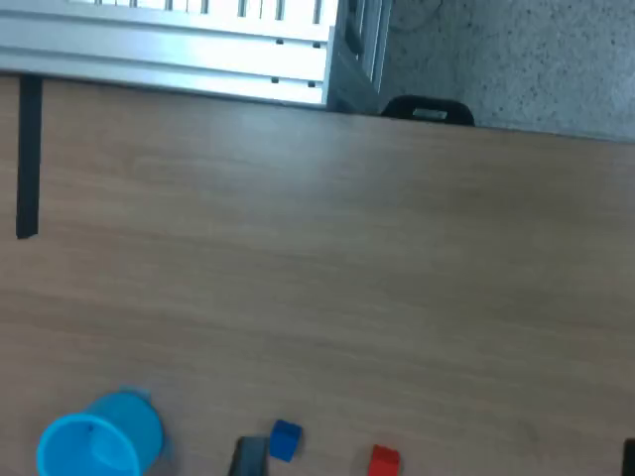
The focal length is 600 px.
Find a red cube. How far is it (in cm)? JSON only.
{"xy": [384, 460], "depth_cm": 55.6}
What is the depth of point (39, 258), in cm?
60.2
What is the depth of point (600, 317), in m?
0.53
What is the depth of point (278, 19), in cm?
47.4
